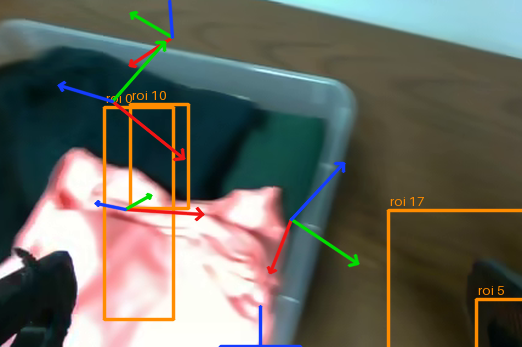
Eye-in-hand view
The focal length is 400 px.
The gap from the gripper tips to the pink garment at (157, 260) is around 18.7cm.
